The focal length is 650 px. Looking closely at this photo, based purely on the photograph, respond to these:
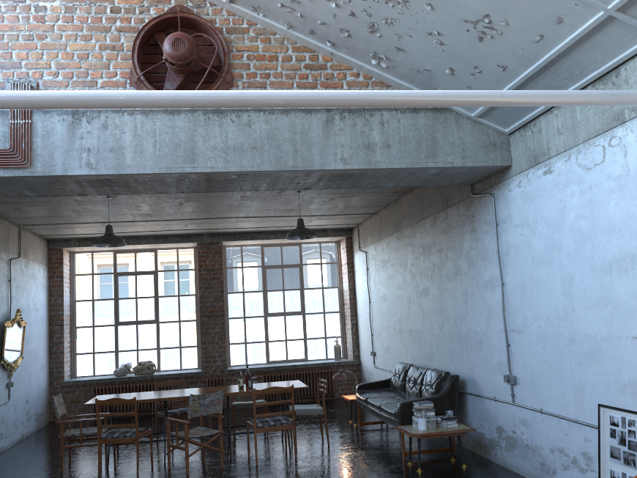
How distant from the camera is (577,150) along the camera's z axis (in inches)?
234

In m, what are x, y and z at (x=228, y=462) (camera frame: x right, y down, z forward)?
(-1.21, 3.03, 8.83)

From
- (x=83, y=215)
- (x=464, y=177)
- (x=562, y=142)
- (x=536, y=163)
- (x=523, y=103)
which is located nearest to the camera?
(x=523, y=103)

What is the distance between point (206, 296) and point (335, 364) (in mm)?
3317

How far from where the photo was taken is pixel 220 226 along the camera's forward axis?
45.1ft

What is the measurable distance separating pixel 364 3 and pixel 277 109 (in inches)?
59.1

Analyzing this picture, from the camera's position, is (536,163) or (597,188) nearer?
(597,188)

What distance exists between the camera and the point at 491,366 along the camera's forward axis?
314 inches

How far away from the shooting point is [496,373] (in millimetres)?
7834

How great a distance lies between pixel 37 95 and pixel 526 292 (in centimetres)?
537

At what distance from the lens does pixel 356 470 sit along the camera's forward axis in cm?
799

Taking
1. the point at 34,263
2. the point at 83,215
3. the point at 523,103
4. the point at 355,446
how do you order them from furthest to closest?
the point at 34,263, the point at 83,215, the point at 355,446, the point at 523,103

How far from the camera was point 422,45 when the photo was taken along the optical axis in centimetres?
618

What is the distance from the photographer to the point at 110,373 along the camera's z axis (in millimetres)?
14895

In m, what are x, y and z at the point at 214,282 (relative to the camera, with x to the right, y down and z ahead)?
(-2.37, 0.99, 14.76)

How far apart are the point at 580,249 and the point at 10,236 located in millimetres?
9655

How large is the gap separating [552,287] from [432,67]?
2.50 metres

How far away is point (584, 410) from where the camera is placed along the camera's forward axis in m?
6.01

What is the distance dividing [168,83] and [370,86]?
2201 millimetres

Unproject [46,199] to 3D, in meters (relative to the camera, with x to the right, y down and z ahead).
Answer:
(-4.13, -0.61, 9.85)

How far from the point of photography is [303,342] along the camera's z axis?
51.5 feet

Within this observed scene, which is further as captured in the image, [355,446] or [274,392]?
[355,446]

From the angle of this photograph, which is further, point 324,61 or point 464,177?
point 464,177
